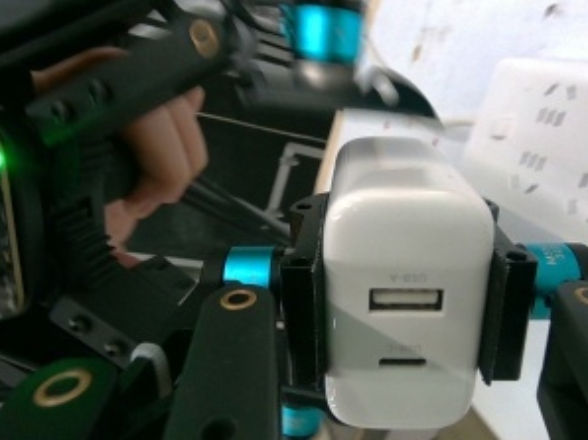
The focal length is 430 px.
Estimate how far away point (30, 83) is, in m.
0.106
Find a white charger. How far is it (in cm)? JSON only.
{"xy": [407, 237], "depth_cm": 7.9}
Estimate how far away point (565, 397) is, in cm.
7.1
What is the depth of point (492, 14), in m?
0.335
